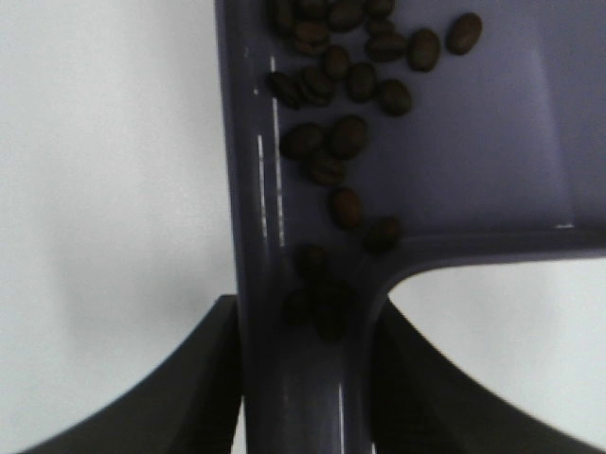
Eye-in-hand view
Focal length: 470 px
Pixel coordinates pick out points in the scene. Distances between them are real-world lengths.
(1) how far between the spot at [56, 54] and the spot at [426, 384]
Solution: Approx. 15.3 cm.
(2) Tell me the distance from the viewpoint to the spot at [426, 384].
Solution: Approx. 7.8 cm.
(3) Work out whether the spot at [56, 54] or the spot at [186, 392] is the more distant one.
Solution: The spot at [56, 54].
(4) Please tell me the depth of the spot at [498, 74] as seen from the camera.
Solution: Approx. 15.0 cm.
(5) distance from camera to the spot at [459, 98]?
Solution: Approx. 14.9 cm.
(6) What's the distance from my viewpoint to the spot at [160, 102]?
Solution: Approx. 16.2 cm.
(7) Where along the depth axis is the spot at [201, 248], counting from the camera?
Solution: Approx. 16.5 cm.
